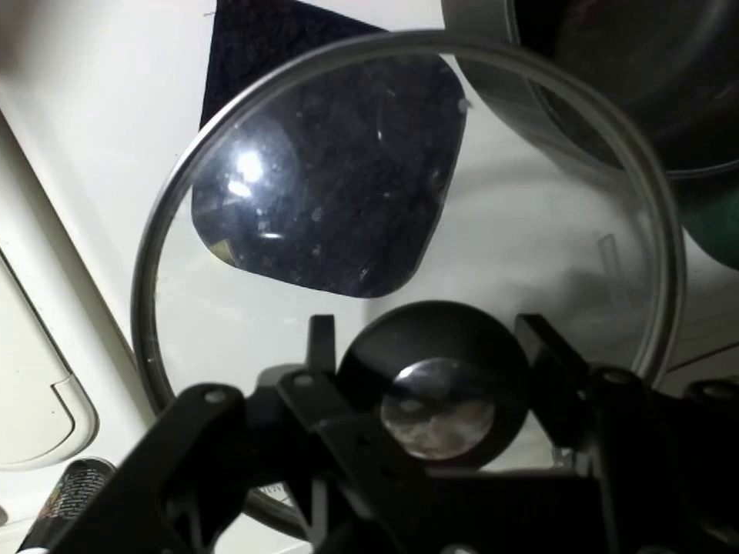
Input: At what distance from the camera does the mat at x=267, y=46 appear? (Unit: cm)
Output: About 31.7 centimeters.
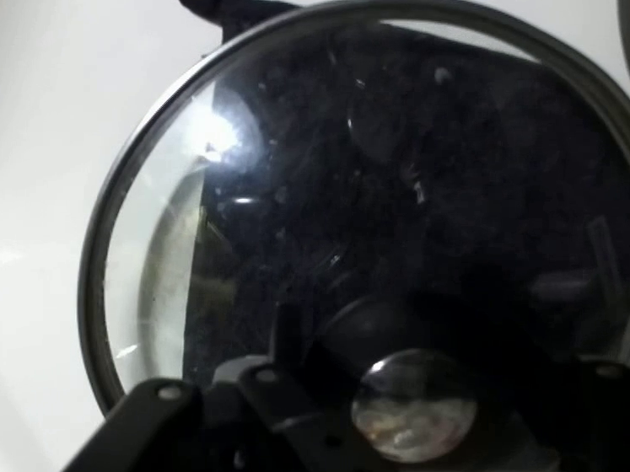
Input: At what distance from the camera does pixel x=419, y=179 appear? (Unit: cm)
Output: About 19.3 centimeters.
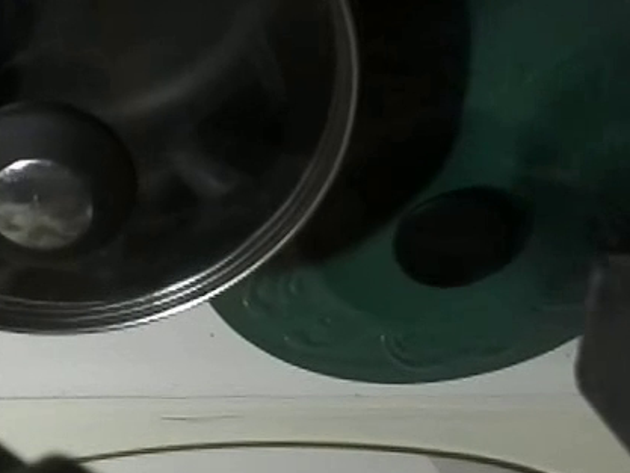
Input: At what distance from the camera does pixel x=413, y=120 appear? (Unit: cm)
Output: About 49.5 centimeters.
